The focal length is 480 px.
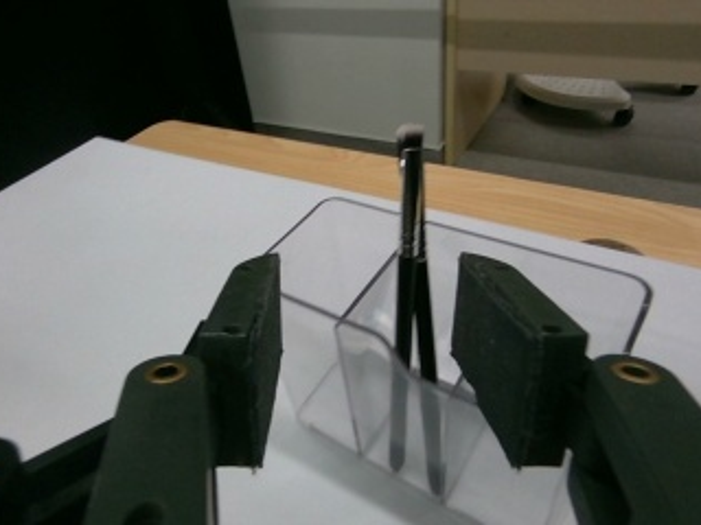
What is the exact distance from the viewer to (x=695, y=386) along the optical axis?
236mm

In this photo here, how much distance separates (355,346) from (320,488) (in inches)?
3.69

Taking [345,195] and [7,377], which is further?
[345,195]

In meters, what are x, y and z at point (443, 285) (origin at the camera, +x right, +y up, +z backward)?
(0.040, -0.010, -0.207)

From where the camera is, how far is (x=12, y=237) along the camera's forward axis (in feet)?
1.331

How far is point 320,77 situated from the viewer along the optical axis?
60.51 inches

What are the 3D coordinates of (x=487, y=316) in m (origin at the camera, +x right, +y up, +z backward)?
(0.025, -0.010, -0.089)

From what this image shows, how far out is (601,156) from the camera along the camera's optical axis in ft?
4.962

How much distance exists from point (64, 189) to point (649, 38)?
1254 millimetres

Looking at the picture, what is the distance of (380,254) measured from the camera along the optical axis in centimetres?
21.6

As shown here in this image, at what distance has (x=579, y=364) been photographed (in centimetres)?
7.3

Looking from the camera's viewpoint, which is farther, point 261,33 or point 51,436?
point 261,33

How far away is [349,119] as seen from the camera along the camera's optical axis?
1.592 m

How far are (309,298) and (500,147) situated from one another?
5.096 feet

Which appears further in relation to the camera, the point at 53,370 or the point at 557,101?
the point at 557,101

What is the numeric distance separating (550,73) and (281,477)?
4.344 feet

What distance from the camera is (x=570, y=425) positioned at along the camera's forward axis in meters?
0.075

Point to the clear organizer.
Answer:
(463,449)
